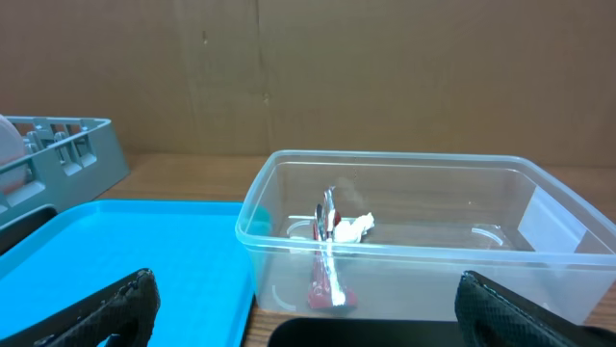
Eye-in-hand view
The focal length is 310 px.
How far does the spot at [86, 80] sit from the spot at [65, 257] in cm? Roughly is fine. Spell it out.

Forty-one centimetres

camera to the spot at [421, 104] distance pls
Use cm. Roughly is fine. Spell it out.

Fifty-six centimetres

I need to know which is nearer the camera, the spot at [451, 66] or the spot at [86, 80].

The spot at [451, 66]

